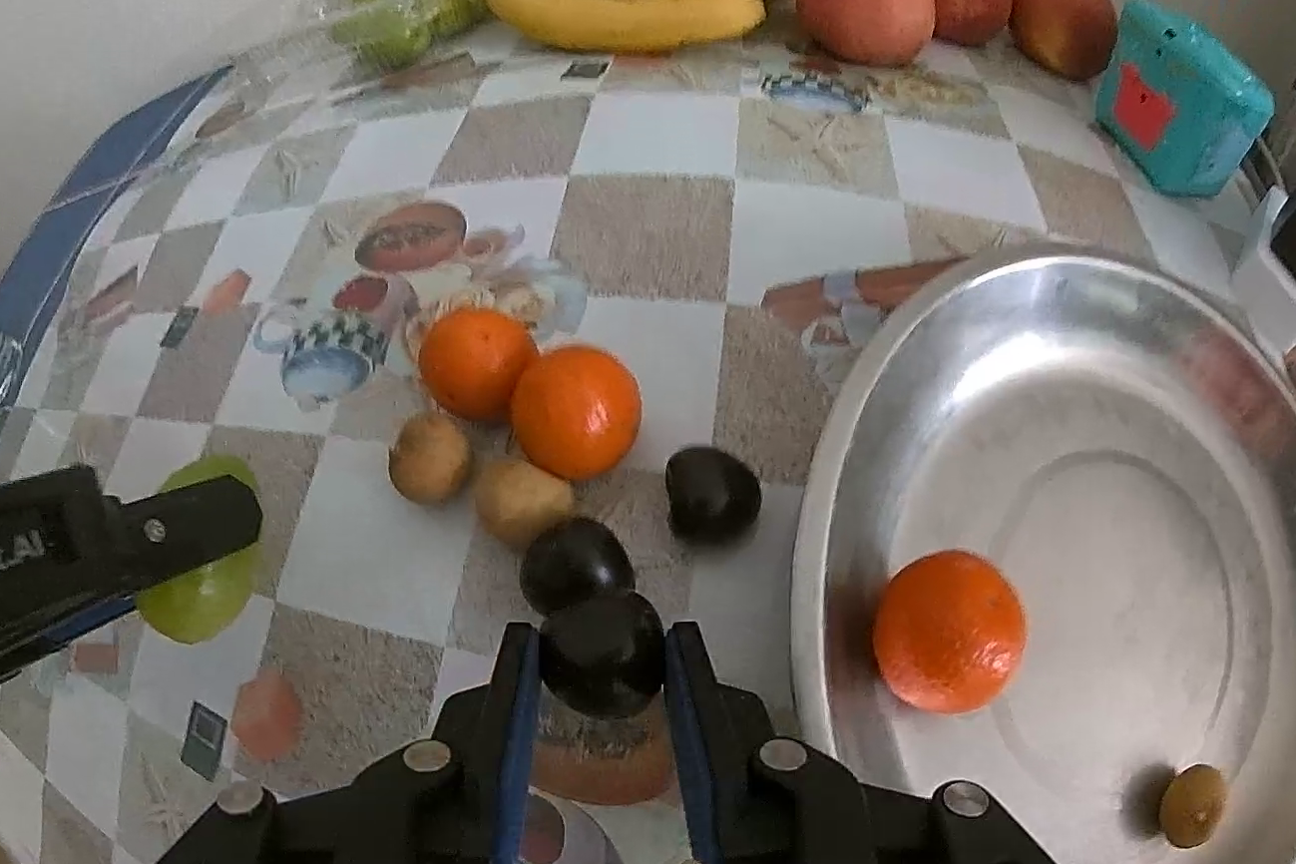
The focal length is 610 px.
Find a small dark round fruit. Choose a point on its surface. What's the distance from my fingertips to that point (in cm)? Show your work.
Where the fingertips would meet: pixel (600, 653), depth ~ 12.9 cm
Small dark round fruit: pixel (600, 651), depth ~ 11.3 cm
Ahead = object depth - fingertip depth = 11.3 - 12.9 = -1.6 cm
Right of the fingertips ~ 0.0 cm
Down from the fingertips ~ -0.5 cm
Straight-line distance = sqrt(ahead**2 + right**2 + down**2) = sqrt((-1.6)**2 + 0.0**2 + (-0.5)**2) = 1.7 cm
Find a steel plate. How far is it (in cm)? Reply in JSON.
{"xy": [1066, 417], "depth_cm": 15.4}
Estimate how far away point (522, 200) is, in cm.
22.5
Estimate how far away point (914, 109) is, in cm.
21.4
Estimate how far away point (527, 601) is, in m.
0.15
